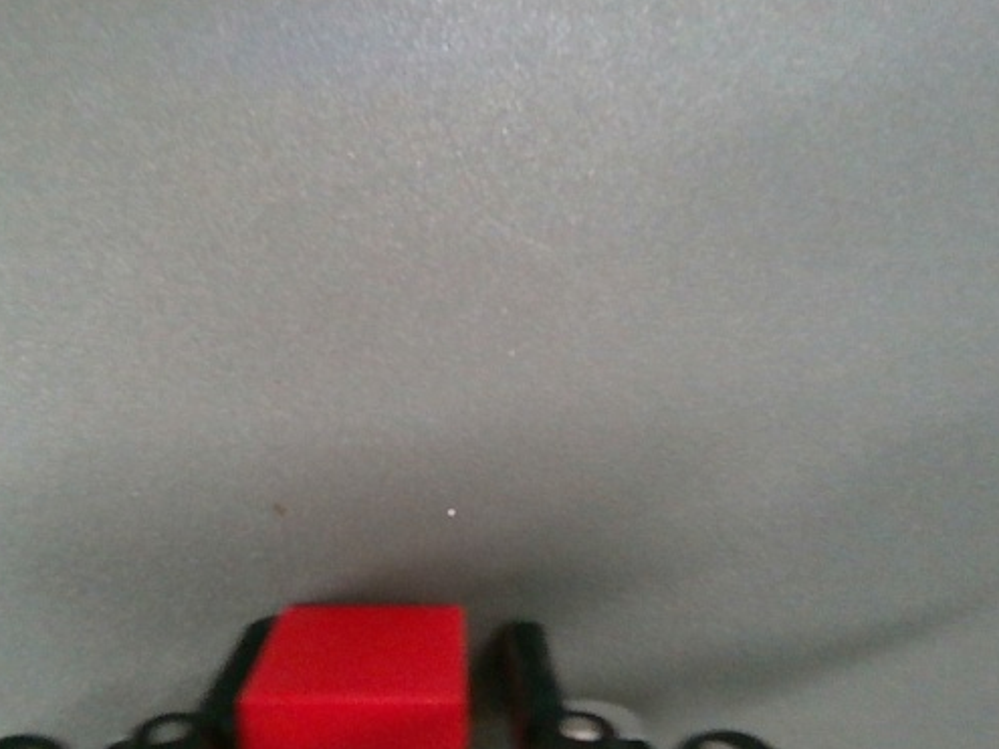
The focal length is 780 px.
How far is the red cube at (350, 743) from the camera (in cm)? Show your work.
True size: about 3.4 cm
Edges: (239, 743), (465, 743)
Apparent size = 465 - 239 = 226 px
Distance = focal length * true size / apparent size = 780 * 3.4 / 226 = 11.7 cm
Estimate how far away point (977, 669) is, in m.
0.150
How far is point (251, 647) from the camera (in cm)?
14.8
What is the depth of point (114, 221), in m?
0.140
